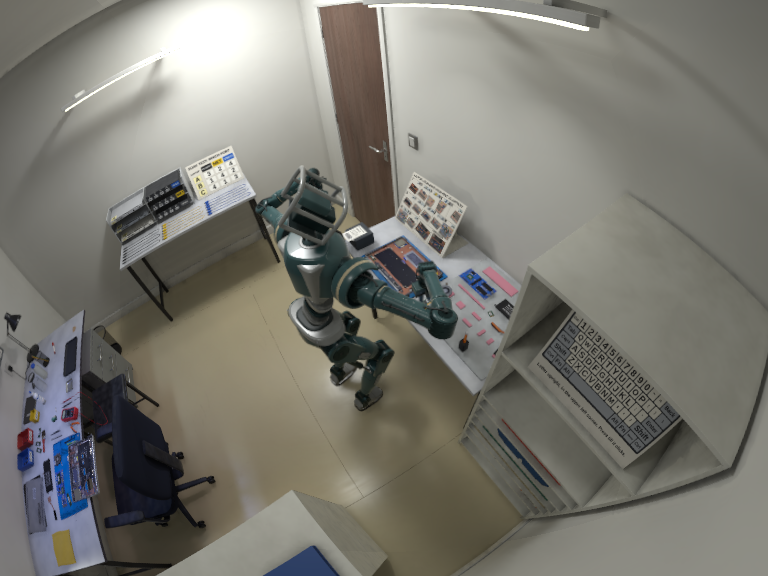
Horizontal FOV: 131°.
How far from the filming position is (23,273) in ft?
5.749

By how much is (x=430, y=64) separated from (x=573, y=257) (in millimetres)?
1171

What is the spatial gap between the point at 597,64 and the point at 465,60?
0.590 meters

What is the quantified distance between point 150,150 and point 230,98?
0.761 meters

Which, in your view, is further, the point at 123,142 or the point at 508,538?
the point at 123,142

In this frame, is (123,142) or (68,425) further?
(123,142)

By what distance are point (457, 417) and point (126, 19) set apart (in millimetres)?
3523

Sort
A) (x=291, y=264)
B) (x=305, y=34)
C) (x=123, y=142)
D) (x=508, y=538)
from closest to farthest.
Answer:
(x=291, y=264) < (x=508, y=538) < (x=123, y=142) < (x=305, y=34)

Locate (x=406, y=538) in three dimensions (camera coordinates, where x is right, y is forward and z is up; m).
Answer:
(0.124, 1.486, -1.375)

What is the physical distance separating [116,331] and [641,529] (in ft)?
12.771

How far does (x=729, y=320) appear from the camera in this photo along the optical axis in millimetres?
507

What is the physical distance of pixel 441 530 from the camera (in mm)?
1498

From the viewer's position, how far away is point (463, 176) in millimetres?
1563

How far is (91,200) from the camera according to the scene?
1.933 m

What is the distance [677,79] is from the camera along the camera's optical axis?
0.511 metres

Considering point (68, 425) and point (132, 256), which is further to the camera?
point (132, 256)

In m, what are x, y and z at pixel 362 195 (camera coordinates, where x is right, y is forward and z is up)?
(-0.186, 2.824, 0.799)

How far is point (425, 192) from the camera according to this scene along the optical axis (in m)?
1.735

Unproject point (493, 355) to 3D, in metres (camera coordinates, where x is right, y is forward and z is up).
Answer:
(0.448, 1.306, -0.276)

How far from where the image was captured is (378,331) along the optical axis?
239.7cm

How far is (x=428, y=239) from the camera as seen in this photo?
1753mm

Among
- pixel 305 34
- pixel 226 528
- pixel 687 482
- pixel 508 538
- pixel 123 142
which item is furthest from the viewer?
pixel 305 34

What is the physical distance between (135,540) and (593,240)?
2975 mm
